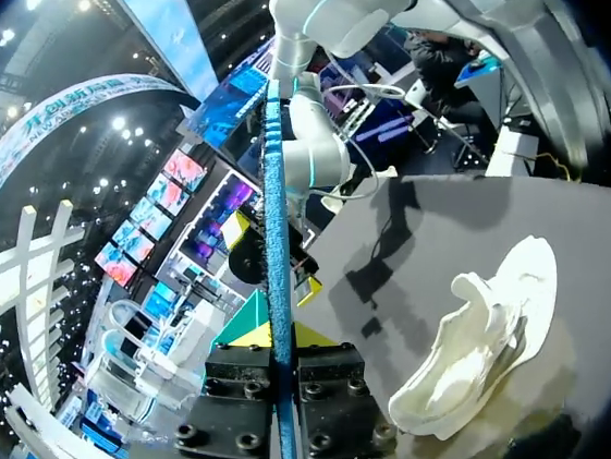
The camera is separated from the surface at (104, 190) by 14.3 ft.
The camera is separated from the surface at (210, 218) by 20.1 ft.
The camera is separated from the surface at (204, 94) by 15.0 ft.
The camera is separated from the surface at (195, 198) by 19.7 ft.
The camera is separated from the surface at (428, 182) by 1.9 ft.
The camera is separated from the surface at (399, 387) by 0.9 ft.
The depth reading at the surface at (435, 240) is 1.4 ft.
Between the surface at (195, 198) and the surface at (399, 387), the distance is 21.9 ft.
